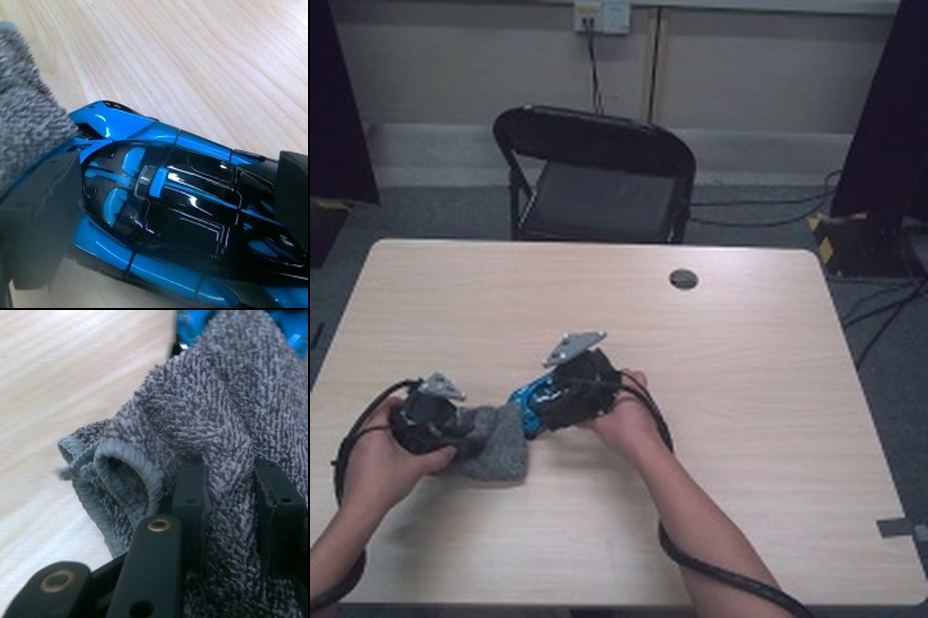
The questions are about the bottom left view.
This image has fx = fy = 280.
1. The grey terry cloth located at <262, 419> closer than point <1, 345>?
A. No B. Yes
B
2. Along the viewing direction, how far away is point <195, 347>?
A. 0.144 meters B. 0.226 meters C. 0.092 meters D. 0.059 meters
C
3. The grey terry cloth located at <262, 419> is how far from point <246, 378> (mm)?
15 millimeters
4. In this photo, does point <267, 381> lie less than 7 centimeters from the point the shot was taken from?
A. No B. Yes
A
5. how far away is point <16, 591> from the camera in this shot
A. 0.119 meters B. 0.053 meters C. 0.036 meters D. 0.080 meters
A
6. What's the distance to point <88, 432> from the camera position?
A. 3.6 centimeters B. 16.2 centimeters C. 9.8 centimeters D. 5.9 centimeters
C
